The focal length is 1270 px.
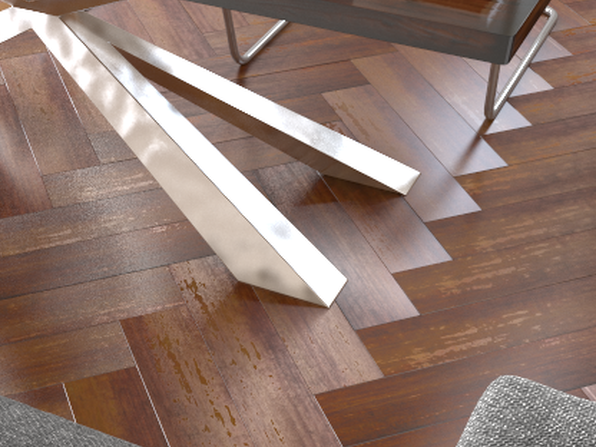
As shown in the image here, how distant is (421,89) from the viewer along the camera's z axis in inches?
122

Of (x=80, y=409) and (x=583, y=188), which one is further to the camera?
(x=583, y=188)

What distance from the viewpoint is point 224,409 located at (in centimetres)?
217

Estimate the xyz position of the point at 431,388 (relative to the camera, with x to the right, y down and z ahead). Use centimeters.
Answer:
(23, 29, 222)

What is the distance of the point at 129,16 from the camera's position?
3.40 metres

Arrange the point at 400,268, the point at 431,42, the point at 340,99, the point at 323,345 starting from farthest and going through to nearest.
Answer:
the point at 340,99 > the point at 400,268 > the point at 323,345 > the point at 431,42

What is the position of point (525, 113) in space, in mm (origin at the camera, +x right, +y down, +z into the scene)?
(529, -257, 3000)

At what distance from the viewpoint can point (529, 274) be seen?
2496 millimetres

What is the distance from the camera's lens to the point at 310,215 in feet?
8.69

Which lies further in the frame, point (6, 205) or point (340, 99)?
point (340, 99)

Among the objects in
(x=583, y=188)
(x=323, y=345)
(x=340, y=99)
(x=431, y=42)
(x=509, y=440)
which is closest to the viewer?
(x=509, y=440)

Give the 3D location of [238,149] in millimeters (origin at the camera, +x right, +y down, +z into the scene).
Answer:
(-135, -166, 2855)

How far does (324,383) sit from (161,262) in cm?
46

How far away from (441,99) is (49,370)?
1256 mm

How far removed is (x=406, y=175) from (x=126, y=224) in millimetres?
613

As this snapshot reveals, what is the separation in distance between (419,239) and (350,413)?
527 mm

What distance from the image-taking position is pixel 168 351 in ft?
7.51

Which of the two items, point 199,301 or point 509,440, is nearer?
point 509,440

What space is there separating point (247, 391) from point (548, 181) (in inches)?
36.3

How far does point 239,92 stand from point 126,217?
1.18ft

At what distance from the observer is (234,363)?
2269 millimetres

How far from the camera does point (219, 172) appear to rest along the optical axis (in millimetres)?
2507

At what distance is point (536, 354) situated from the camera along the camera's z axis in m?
2.30
